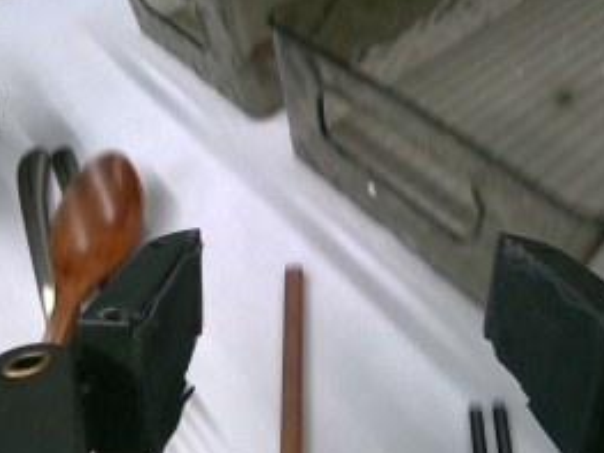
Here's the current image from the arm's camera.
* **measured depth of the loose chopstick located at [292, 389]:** 18 cm
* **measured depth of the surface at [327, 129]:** 22 cm
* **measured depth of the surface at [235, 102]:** 29 cm
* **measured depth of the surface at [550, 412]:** 8 cm
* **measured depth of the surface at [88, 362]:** 7 cm
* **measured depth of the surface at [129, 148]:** 28 cm
